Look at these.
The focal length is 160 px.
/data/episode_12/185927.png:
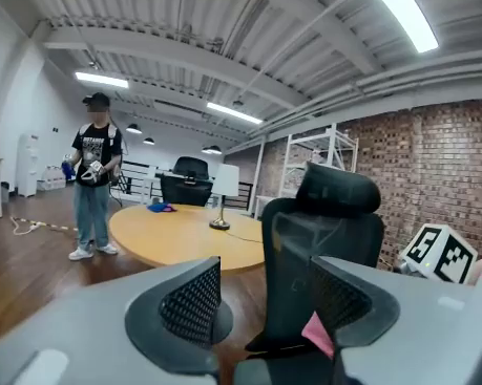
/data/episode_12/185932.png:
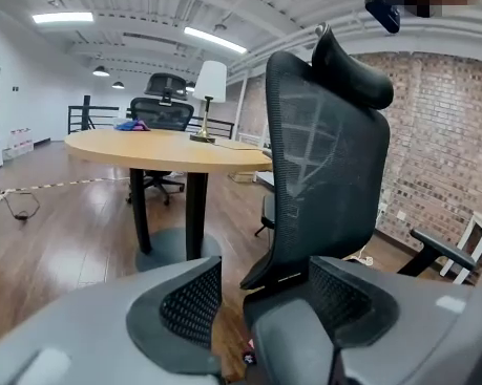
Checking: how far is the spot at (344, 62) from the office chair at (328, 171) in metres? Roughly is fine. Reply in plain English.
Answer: A string stretched from the spot at (344, 62) to the office chair at (328, 171) would measure 0.3 m.
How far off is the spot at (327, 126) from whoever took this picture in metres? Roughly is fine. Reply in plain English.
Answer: From the viewpoint of this photo, the spot at (327, 126) is 0.3 m away.
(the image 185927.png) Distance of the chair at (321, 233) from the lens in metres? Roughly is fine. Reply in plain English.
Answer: Measured from the camera, the chair at (321, 233) is 0.5 m away.
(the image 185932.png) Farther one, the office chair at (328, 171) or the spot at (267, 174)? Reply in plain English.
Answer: In terms of distance to the camera, between the office chair at (328, 171) and the spot at (267, 174) the larger belongs to the spot at (267, 174).
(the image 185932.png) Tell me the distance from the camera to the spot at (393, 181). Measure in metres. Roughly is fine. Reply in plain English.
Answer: Along the camera's viewing axis, the spot at (393, 181) is 1.3 m out.
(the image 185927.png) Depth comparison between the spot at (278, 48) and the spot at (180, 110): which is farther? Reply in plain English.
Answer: Given the spot at (278, 48) and the spot at (180, 110), the farther one from the lens is the spot at (180, 110).
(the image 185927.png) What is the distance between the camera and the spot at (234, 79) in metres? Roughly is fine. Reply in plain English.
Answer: The camera sees the spot at (234, 79) at a depth of 2.2 m.
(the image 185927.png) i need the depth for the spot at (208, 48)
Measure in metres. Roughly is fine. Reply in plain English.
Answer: The picture puts the spot at (208, 48) at a depth of 1.9 m.
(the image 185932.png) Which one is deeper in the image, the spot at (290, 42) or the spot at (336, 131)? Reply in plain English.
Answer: Of the spot at (336, 131) and the spot at (290, 42), the one with the larger depth is the spot at (290, 42).
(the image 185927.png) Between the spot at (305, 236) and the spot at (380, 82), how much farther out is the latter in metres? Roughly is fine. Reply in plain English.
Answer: The offset in depth of the spot at (380, 82) relative to the spot at (305, 236) is 0.8 m.
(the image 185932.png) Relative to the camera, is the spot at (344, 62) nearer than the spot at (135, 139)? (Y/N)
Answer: Y
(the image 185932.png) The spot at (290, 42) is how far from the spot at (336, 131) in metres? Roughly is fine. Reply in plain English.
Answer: As the crow flies, the spot at (336, 131) to the spot at (290, 42) is 3.1 m.
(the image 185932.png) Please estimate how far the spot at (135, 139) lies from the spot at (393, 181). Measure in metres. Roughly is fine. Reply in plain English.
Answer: As the crow flies, the spot at (135, 139) to the spot at (393, 181) is 2.2 m.
